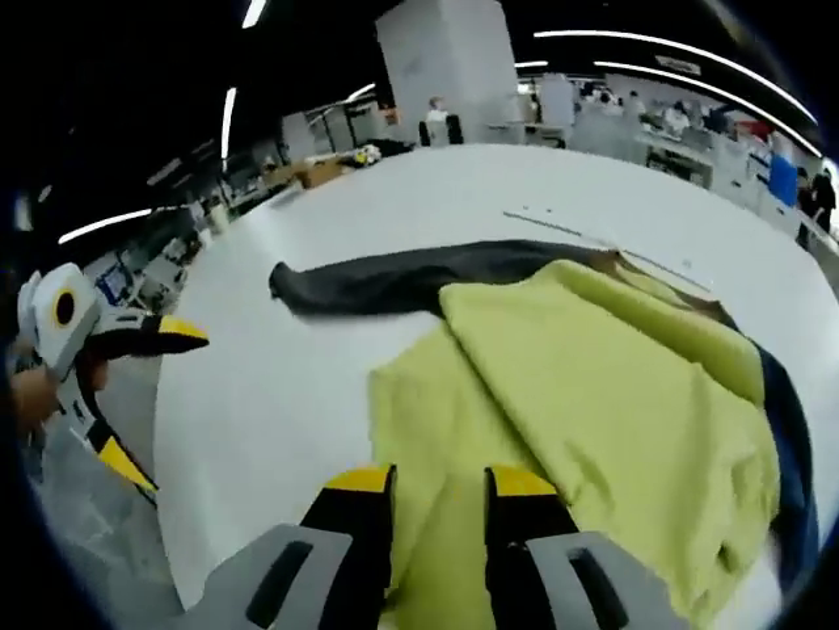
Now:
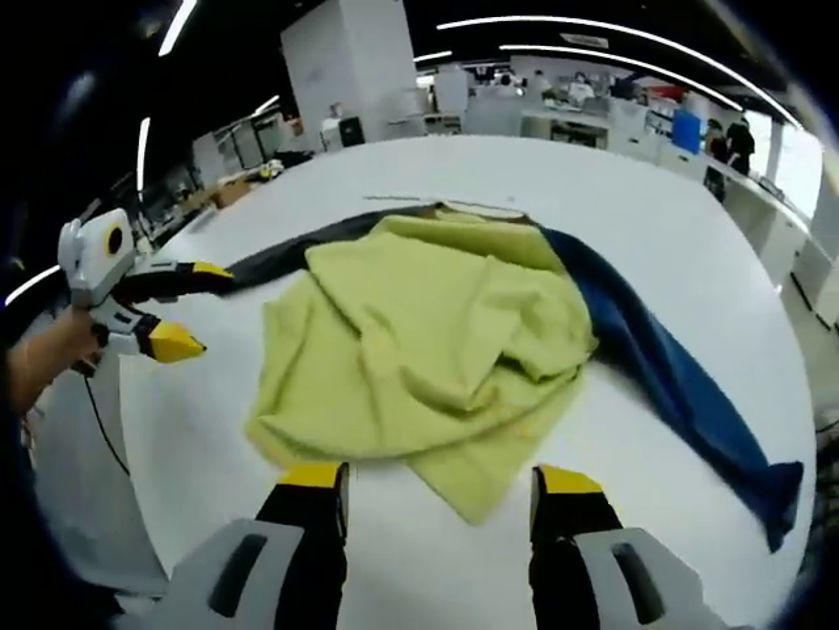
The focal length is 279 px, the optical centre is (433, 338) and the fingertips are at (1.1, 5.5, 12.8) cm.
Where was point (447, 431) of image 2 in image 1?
out of view
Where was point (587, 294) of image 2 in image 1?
[778, 443]
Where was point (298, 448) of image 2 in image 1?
out of view
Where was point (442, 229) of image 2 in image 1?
[640, 305]
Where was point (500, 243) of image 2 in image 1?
[710, 350]
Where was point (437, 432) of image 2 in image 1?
out of view
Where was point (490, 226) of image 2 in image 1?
[699, 321]
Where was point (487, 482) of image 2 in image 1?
out of view
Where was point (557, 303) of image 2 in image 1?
[758, 457]
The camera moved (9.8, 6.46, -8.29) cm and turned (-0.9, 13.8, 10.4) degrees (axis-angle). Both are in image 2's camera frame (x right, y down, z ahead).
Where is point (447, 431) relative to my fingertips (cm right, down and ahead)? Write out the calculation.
In image 1: out of view, so can't triangulate
Depth by eye ≈ 14.6 cm
Right of the camera ≈ 0.7 cm
Down from the camera ≈ 5.1 cm
From the fingertips = (right, down, depth) - fingertips = (0.7, 5.1, 14.6) - (1.1, 5.5, 12.8) = (-0.4, -0.4, 1.8) cm
If I closed now, would that point be between the fingertips? no
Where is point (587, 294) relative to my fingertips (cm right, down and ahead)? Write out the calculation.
In image 1: (778, 443)
Lens distortion: too large to triangulate
Depth by eye ≈ 19.6 cm
Right of the camera ≈ 12.3 cm
Down from the camera ≈ -3.5 cm
From the fingertips = (right, down, depth) - fingertips = (12.3, -3.5, 19.6) - (1.1, 5.5, 12.8) = (11.2, -9.0, 6.8) cm
If I closed now, would that point be between the fingertips? no
